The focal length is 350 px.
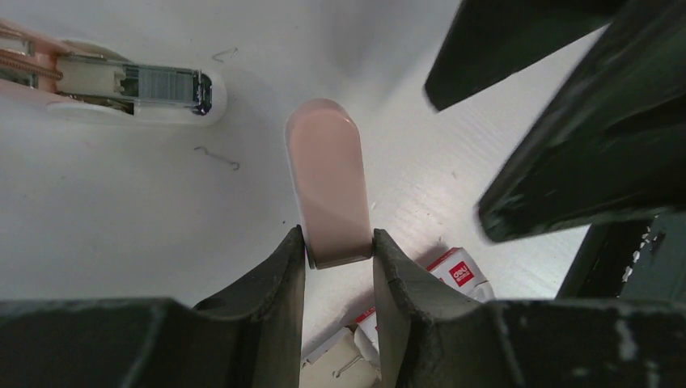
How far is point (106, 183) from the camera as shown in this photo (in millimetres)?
153

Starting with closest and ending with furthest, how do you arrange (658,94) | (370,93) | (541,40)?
1. (658,94)
2. (541,40)
3. (370,93)

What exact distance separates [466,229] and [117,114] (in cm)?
18.0

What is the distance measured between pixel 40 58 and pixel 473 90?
169 mm

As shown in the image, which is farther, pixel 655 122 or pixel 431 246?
pixel 431 246

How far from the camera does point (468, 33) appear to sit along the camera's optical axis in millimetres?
139

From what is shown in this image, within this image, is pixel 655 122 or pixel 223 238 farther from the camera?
pixel 223 238

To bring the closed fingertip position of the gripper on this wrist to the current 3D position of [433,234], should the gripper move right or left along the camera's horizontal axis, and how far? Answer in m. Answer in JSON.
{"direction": "right", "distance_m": 0.051}

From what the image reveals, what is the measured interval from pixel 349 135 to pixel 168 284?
11.3 cm

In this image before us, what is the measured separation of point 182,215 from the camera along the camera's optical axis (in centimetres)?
16.1

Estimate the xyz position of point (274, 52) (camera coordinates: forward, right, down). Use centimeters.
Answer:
(17.4, -3.6, -7.2)

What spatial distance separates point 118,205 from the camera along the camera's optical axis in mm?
154

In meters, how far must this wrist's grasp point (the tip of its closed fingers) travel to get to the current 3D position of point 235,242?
0.05

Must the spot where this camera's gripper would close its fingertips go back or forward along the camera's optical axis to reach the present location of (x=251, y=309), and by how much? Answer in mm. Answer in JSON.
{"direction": "back", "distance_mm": 80}

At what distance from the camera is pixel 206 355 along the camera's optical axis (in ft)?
0.16

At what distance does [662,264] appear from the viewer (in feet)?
0.77

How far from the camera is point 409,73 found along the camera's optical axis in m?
0.19

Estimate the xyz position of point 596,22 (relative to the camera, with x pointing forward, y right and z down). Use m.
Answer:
(0.136, 0.099, -0.069)

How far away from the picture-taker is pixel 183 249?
0.527 ft

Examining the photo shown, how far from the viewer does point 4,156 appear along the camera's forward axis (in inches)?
5.67

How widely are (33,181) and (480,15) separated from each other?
0.644ft

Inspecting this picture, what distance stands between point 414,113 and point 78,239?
173 mm

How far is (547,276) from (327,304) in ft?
0.46

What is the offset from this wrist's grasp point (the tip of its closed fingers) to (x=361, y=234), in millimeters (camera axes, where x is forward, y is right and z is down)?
(-27, 7, -4)

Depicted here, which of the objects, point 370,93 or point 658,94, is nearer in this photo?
point 658,94

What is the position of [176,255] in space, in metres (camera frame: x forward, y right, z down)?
(0.160, -0.078, 0.027)

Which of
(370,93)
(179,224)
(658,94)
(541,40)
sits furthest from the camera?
(370,93)
